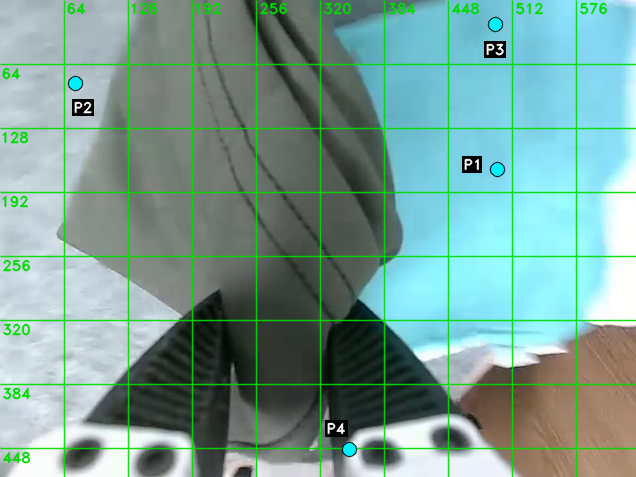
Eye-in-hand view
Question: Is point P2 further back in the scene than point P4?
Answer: Yes.

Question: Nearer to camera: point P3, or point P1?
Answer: Looks like point P3.

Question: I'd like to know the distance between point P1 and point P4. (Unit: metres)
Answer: I'd say 0.153 meters.

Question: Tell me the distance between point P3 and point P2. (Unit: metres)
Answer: I get 0.174 meters.

